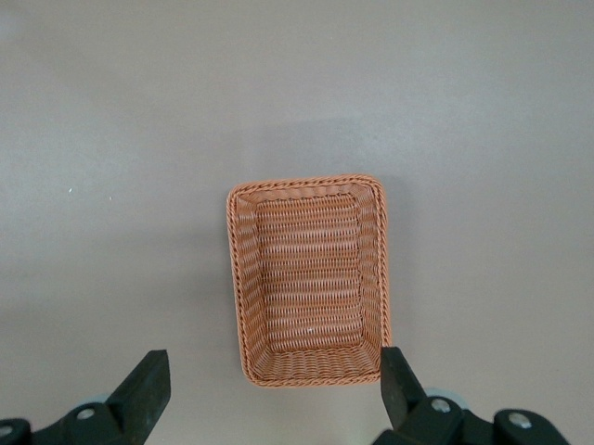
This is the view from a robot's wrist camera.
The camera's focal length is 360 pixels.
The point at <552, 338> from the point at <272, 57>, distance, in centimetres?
About 66.3 centimeters
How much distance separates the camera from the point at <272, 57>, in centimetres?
About 56.7 centimeters
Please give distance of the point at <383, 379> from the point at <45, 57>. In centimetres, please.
About 71.7 centimeters
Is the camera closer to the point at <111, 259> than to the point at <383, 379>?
No
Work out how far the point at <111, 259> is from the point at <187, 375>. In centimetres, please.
About 25.1 centimeters
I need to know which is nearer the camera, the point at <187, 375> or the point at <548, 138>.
The point at <548, 138>
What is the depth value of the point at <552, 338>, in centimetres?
About 60.7 centimeters
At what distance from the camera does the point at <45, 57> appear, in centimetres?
About 58.7 centimeters
